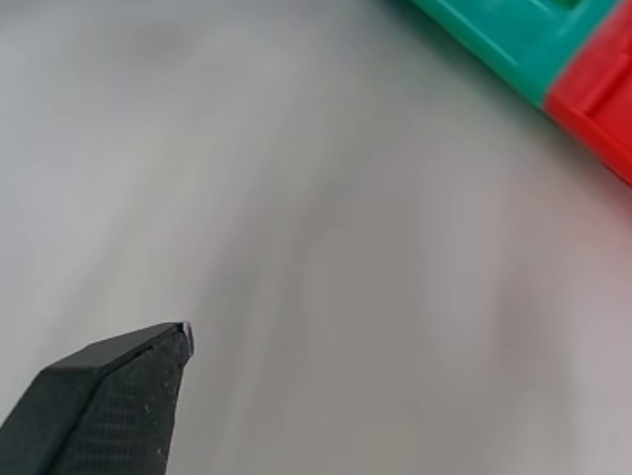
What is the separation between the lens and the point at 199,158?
233 millimetres

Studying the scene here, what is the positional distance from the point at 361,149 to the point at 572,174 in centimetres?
7.3

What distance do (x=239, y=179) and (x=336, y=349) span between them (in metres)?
0.069

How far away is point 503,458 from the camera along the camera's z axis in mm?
168

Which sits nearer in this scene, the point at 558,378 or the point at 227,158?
the point at 558,378

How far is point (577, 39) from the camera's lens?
0.676 feet

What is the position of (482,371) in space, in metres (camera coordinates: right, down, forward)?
(0.046, 0.037, 0.184)

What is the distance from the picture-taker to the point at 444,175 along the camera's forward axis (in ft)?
0.751

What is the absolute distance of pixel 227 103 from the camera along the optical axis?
0.250 meters

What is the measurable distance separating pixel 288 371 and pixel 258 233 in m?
0.048

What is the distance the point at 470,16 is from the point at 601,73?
2.08 inches

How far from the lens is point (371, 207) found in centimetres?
21.9

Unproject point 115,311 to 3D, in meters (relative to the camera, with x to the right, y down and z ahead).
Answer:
(-0.054, 0.020, 0.193)

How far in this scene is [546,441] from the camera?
171mm

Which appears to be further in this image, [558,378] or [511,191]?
[511,191]

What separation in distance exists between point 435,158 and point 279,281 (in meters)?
0.072

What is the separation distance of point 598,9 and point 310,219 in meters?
0.108

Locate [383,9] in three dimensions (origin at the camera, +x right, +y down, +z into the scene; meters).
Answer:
(0.028, -0.093, 0.284)

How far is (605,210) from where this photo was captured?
221mm

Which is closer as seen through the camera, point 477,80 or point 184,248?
point 184,248

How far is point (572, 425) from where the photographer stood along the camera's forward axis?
0.569 ft
